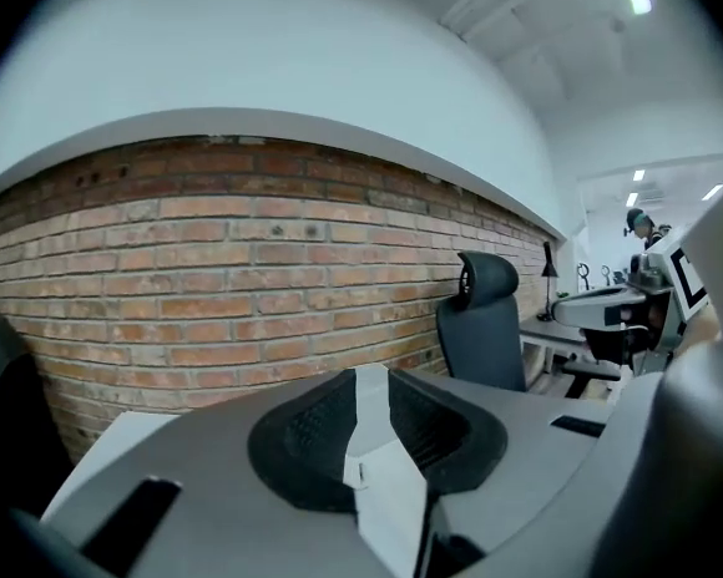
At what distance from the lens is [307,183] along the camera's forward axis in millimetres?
425

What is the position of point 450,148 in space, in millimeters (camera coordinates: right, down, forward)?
(267, -422, 448)

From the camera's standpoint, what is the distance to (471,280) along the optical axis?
44.2 centimetres

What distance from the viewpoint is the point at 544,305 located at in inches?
47.07

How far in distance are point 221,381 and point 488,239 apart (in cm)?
109.8

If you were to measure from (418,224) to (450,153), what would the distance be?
245mm

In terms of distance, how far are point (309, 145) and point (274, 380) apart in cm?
61.3

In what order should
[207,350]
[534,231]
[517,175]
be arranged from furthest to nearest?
[534,231]
[517,175]
[207,350]

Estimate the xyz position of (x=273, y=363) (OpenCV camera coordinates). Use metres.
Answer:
(-0.213, 0.181, 0.422)

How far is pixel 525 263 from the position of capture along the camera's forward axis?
970mm

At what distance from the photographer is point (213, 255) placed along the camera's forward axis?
0.354m

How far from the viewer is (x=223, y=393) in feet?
1.217

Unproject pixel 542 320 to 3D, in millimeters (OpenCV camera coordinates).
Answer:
(1123, 213, 885)

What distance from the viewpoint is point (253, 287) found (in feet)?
1.301

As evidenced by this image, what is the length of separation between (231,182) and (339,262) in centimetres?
32.9

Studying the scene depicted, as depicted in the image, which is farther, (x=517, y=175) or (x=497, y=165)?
(x=517, y=175)

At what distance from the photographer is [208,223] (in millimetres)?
342

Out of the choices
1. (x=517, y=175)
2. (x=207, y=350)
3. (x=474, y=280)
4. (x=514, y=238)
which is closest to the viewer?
(x=207, y=350)

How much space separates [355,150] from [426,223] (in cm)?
32.7

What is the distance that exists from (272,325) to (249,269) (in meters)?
0.139

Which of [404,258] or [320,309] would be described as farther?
[404,258]

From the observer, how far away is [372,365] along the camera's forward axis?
0.489m
